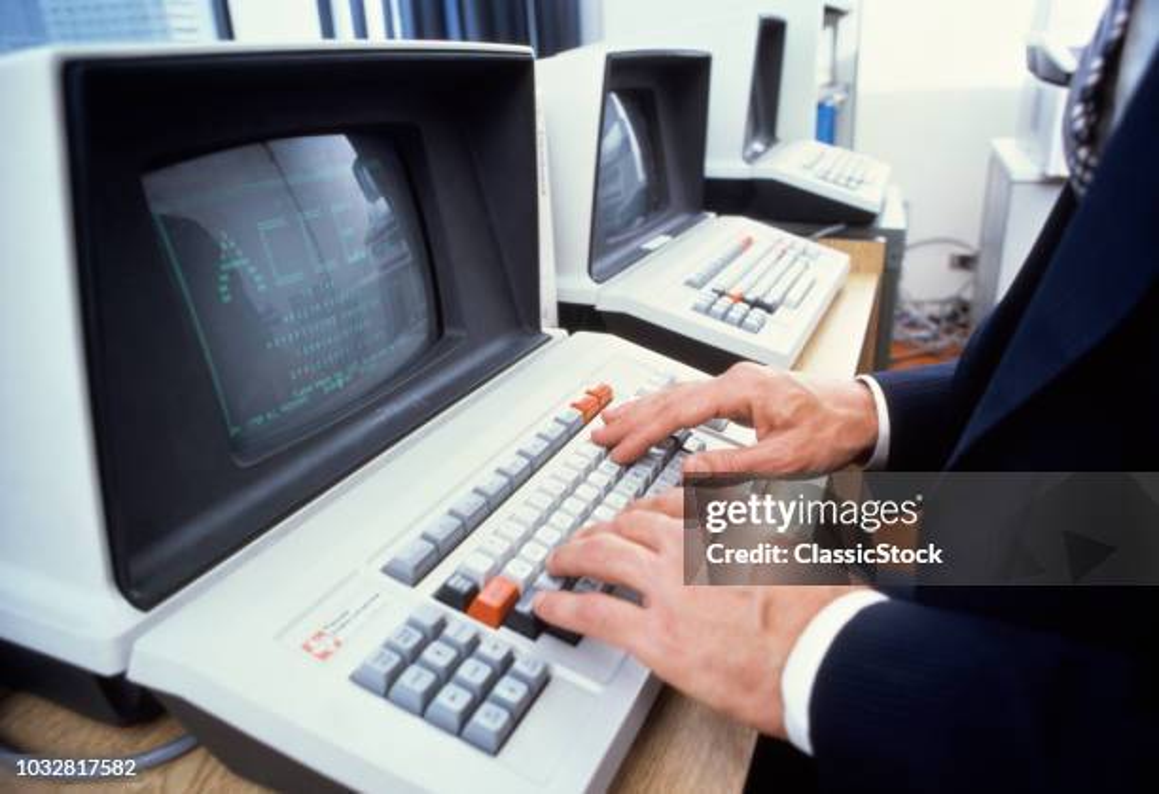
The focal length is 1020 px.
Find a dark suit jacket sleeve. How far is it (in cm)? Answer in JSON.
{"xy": [921, 415], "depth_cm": 97.7}
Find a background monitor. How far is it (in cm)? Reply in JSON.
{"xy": [627, 167], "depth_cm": 132.4}
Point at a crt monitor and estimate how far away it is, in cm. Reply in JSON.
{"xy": [286, 273], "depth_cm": 78.1}
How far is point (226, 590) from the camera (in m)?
0.681
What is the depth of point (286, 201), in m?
0.791
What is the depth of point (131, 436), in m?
0.655
